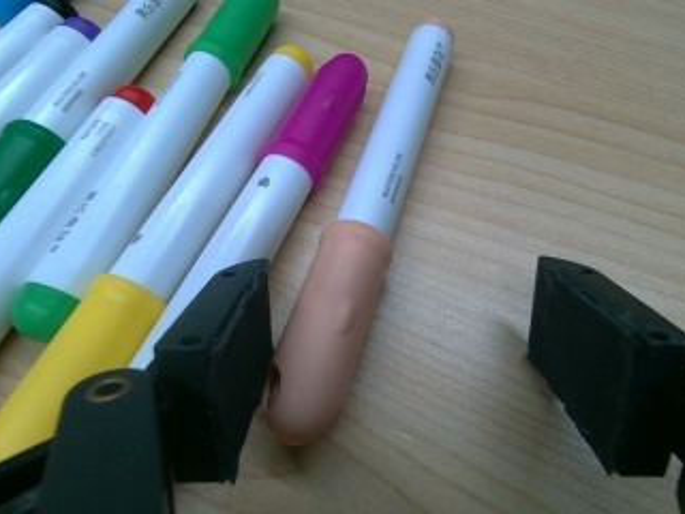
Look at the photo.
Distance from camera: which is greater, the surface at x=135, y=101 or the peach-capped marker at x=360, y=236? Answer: The surface at x=135, y=101
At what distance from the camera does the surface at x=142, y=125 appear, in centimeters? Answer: 12.7cm
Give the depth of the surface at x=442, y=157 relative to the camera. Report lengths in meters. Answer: 0.138m
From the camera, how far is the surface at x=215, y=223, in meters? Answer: 0.116m
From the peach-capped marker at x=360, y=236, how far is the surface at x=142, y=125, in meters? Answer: 0.068m
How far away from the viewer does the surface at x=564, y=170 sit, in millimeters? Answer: 135mm
